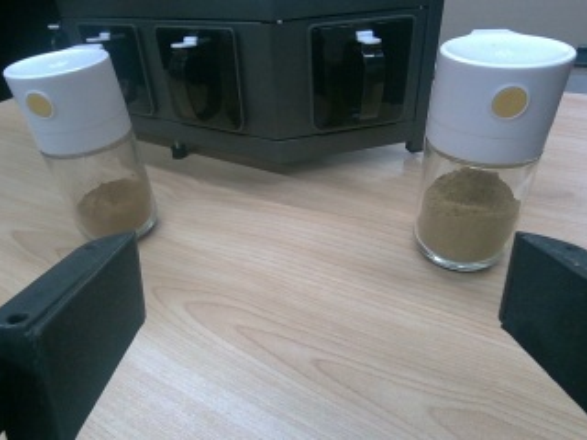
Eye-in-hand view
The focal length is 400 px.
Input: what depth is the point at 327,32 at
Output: Around 11.6 in.
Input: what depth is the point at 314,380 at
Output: Around 8.0 in.
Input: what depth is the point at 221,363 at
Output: Around 8.4 in.
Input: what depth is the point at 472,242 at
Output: Around 9.5 in.
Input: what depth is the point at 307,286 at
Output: Around 10.1 in.
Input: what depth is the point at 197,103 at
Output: Around 13.1 in.
